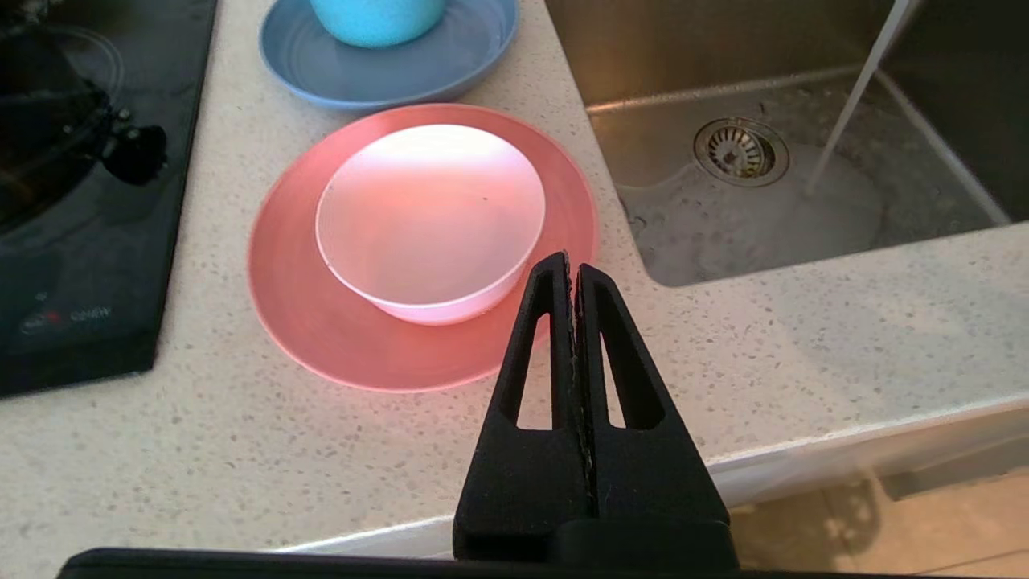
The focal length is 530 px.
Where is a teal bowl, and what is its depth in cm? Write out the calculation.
Location: (366, 22)
Edges: (322, 24), (434, 24)
Span in pixels = 434 - 322 = 112 px
Real span ≈ 8.4 cm
Depth = focal length × real span / span in pixels = 530 × 8.4 / 112 = 39.8 cm
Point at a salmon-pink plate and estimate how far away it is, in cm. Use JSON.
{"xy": [376, 352], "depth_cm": 28.4}
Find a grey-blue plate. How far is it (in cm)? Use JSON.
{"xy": [351, 79], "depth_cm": 40.2}
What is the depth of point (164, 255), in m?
0.337
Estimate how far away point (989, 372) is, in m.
0.287
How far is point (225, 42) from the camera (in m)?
0.437
